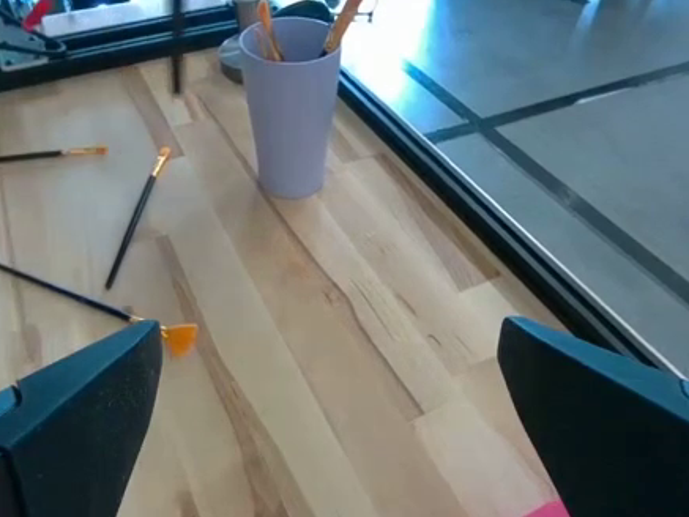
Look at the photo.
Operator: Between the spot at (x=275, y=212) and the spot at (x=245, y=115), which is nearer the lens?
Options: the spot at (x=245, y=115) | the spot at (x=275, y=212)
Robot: the spot at (x=275, y=212)
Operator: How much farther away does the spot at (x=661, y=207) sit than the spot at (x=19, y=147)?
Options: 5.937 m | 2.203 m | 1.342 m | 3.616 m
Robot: 1.342 m
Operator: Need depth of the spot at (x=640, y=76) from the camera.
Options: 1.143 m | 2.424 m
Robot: 2.424 m
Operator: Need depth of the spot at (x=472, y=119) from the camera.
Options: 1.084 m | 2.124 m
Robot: 2.124 m
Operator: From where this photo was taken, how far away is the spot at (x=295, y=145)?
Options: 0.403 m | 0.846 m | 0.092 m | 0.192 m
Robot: 0.403 m
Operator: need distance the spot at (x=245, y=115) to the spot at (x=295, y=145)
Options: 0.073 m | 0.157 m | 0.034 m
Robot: 0.157 m
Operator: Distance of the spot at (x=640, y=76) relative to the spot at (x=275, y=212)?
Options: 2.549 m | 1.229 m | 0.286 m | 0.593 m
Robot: 2.549 m
